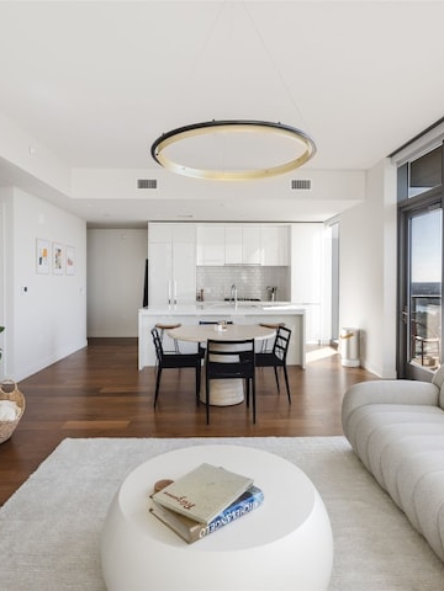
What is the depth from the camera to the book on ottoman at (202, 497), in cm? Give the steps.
Edges: (151, 498), (253, 481)
Physical span across the view ≈ 38.9 cm
Apparent span = sqrt((253 - 151)^2 + (498 - 481)^2) = 103 px
Focal length ≈ 380 px
Depth = focal length * physical span / apparent span = 380 * 38.9 / 103 = 143.5 cm
